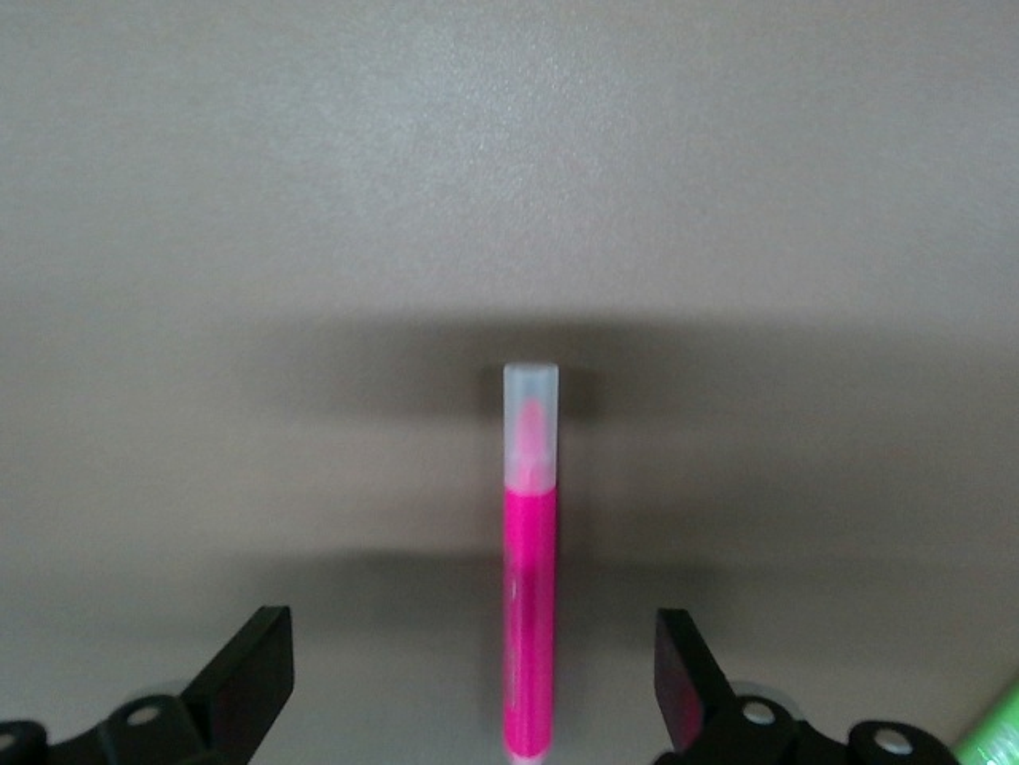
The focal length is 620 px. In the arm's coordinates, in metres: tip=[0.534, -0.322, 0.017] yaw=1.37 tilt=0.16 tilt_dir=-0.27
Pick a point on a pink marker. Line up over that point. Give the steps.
Pink marker: pixel (530, 614)
Going straight down, the gripper lands at: (481, 568)
Offset right in the picture ≈ 0.016 m
Offset up in the picture ≈ -0.011 m
Picture right, in the arm's axes = (cos(yaw), sin(yaw)) = (cos(1.37), sin(1.37)) = (0.199, 0.980)
Picture up, in the arm's axes = (-sin(yaw), cos(yaw)) = (-0.980, 0.199)
Move = offset right × picture right + offset up × picture up = 0.016 × (0.199, 0.980) + (-0.011) × (-0.980, 0.199) = (0.014, 0.013) m
New position = tip + move = (0.534, -0.322) + (0.014, 0.013) = (0.548, -0.309) m
Distance to move = √(0.014² + 0.013²) = 0.019 m
Lined up to begin with (within 0.02 m)? 0.019 < 0.02, so yes
